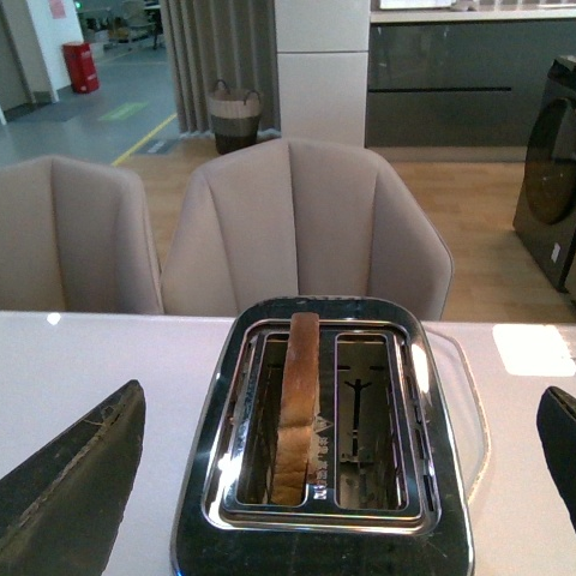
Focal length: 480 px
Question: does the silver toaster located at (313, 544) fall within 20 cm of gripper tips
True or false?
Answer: true

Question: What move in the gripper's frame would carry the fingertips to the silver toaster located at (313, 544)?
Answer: left 0.2 cm, down 14.7 cm, forward 6.0 cm

